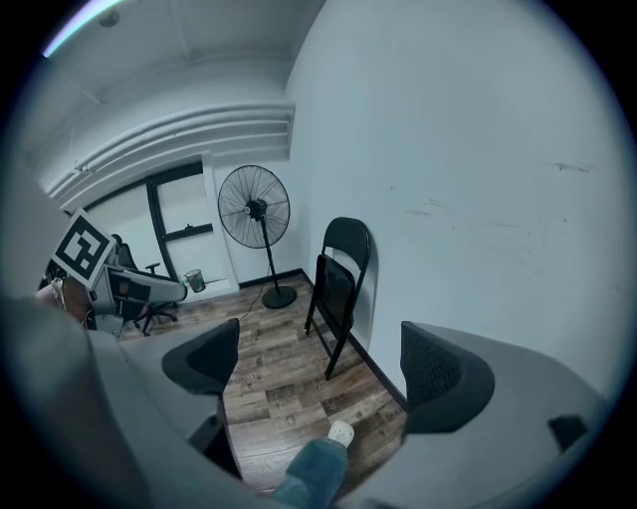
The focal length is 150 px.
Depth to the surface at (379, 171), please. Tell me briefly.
I'd estimate 0.509 metres.
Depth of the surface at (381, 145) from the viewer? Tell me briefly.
0.462 metres.
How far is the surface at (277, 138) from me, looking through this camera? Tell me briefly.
1.538 metres, roughly.
